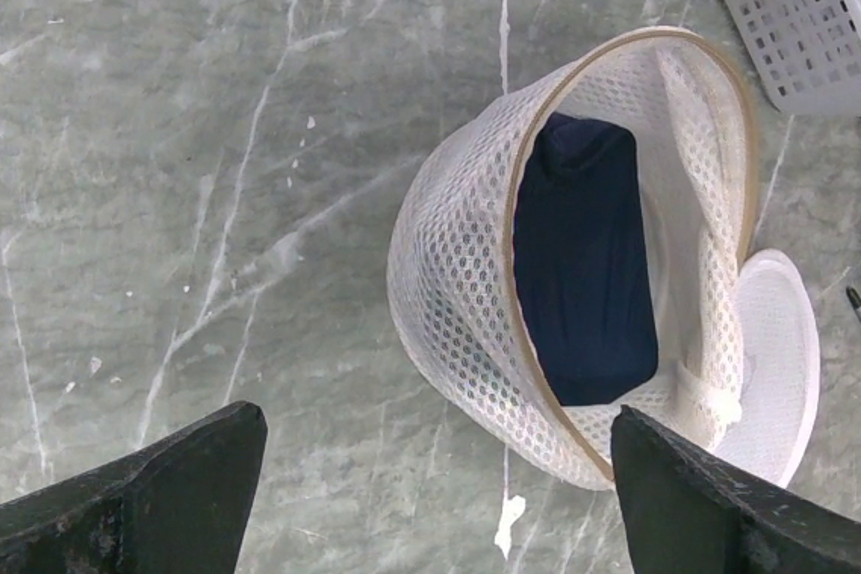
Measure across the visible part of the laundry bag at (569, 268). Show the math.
Physical size ~ 15.1 cm
Edges: (554, 475), (585, 55)
Apparent size = sqrt((585 - 554)**2 + (475 - 55)**2) = 421 px
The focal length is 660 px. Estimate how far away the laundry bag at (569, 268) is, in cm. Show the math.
Distance from the camera = focal length * physical size / apparent size = 660 * 15.1 / 421 = 23.7 cm
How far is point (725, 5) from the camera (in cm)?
39.1
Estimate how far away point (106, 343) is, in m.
0.28
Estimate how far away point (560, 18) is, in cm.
35.2
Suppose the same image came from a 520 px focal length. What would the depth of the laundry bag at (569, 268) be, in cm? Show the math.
Distance from the camera = focal length * physical size / apparent size = 520 * 15.1 / 421 = 18.7 cm
